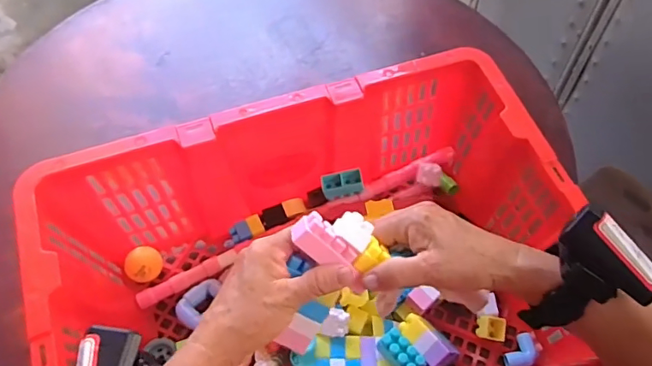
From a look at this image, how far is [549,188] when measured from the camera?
46.1 cm

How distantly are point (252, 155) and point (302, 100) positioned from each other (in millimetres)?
77

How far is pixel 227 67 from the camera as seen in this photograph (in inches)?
29.98

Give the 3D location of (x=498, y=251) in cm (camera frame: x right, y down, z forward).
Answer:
(12.4, 5.0, 35.8)

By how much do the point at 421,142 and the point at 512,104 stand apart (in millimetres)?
138

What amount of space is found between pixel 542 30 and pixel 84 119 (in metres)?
0.879

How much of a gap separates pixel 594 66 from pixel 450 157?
0.493m

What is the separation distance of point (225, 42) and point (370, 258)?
1.724ft

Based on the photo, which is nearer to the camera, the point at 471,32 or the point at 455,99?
the point at 455,99

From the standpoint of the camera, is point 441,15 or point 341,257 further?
point 441,15

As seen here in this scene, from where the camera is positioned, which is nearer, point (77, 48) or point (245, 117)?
point (245, 117)

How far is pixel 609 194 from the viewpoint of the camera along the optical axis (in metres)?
0.767

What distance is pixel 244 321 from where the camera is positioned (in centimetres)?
34.4

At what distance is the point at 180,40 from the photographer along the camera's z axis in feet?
2.579

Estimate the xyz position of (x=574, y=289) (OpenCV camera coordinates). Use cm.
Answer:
(17.1, 7.3, 33.8)

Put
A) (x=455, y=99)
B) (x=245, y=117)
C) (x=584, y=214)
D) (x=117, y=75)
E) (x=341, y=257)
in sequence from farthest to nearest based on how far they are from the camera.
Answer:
(x=117, y=75) > (x=455, y=99) > (x=245, y=117) > (x=341, y=257) > (x=584, y=214)

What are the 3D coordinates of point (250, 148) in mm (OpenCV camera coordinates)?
(-76, -35, 523)

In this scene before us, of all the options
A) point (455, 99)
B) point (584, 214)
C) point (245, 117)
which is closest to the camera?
point (584, 214)

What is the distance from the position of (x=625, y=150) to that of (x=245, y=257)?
0.804 m

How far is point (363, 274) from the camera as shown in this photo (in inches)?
14.75

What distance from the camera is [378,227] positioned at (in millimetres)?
391

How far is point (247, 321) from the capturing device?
34.4 cm

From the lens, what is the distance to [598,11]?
0.889m
